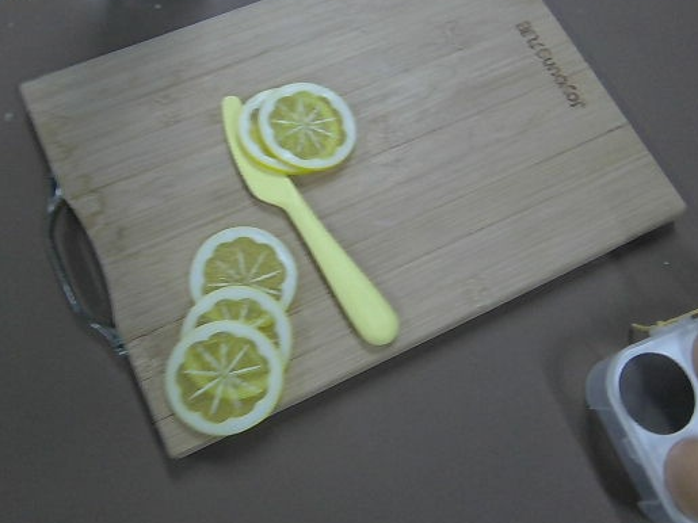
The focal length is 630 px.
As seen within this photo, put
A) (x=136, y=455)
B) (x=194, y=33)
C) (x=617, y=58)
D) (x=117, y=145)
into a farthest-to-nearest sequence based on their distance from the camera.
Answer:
(x=617, y=58) → (x=194, y=33) → (x=117, y=145) → (x=136, y=455)

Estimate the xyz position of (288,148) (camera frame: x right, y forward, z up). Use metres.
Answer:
(-0.035, 0.358, 0.064)

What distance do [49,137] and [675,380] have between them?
37.7cm

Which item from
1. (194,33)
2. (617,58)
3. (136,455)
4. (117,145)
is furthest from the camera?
(617,58)

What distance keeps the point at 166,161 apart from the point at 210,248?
0.062m

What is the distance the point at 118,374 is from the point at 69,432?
0.123 ft

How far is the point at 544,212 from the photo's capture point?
37.0cm

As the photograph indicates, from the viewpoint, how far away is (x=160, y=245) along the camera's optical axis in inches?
13.70

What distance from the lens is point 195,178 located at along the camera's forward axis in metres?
0.362

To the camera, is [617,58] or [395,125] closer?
[395,125]

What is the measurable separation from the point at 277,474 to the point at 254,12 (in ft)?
0.920

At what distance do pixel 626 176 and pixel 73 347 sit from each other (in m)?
0.334

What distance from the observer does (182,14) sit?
1.356 feet

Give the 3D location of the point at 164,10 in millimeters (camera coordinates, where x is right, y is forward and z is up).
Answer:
(-122, 414, 166)

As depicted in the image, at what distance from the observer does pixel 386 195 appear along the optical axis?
14.42 inches

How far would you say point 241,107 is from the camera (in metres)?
0.372

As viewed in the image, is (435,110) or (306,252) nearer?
(306,252)

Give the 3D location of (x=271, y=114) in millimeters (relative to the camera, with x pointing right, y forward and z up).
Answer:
(-45, 365, 85)

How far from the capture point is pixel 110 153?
14.33 inches

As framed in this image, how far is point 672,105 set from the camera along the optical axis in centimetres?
42.0

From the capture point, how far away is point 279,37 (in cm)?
39.6

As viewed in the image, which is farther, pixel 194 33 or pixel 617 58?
pixel 617 58

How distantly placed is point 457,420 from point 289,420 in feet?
0.300
